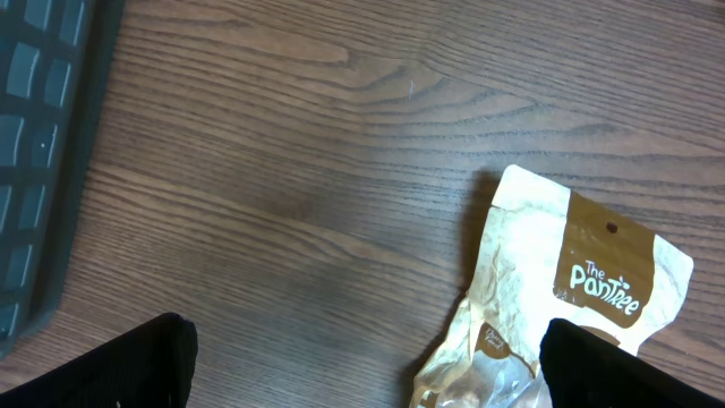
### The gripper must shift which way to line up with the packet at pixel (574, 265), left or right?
Right.

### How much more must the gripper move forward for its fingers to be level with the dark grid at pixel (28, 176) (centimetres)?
Approx. 11.7 cm.

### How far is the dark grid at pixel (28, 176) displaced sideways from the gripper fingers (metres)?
0.185 m to the left.

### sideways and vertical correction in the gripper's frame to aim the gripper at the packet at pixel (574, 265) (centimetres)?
11.9 cm to the right, then 4.8 cm down.

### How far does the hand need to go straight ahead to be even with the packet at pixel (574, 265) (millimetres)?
Approx. 98 mm.

